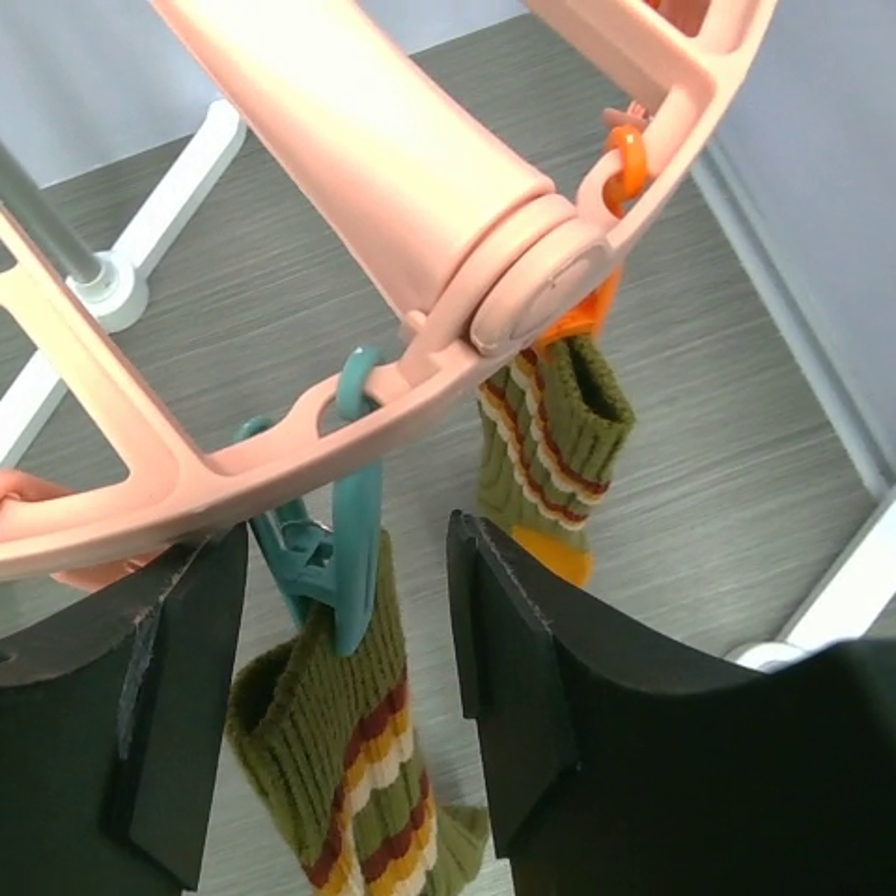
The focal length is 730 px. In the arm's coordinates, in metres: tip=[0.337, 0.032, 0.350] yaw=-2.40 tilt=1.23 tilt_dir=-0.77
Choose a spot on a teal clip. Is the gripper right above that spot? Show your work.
Teal clip: pixel (323, 564)
Where the gripper would land: (347, 535)
Offset right in the picture ≈ -0.004 m
Offset up in the picture ≈ -0.006 m
Picture right, in the arm's axes = (cos(yaw), sin(yaw)) = (cos(-2.40), sin(-2.40)) = (-0.737, -0.675)
Picture up, in the arm's axes = (-sin(yaw), cos(yaw)) = (0.675, -0.737)
Move = offset right × picture right + offset up × picture up = -0.004 × (-0.737, -0.675) + (-0.006) × (0.675, -0.737) = (-0.001, 0.007) m
Target = tip + move = (0.337, 0.032) + (-0.001, 0.007) = (0.336, 0.039) m
Length of the move = √((-0.001)² + 0.007²) = 0.007 m
Lined up (within 0.02 m)? 0.007 < 0.02, so yes
